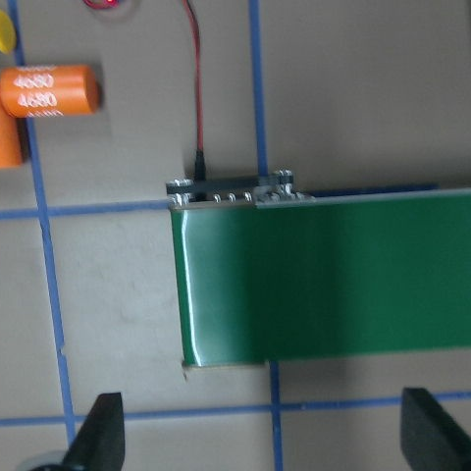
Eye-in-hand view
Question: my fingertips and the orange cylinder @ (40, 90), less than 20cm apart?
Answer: No.

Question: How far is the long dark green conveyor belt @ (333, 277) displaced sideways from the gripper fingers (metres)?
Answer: Roughly 0.08m right for the long dark green conveyor belt @ (333, 277).

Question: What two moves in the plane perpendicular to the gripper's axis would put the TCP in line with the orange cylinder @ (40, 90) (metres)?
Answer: The sideways and vertical offset from the gripper's axis to the orange cylinder @ (40, 90) is 0.18m left and 0.16m up.

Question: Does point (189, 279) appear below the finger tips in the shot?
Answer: No.

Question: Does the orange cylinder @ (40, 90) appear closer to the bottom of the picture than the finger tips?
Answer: No.

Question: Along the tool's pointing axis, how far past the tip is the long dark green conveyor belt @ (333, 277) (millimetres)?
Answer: Roughly 243mm.

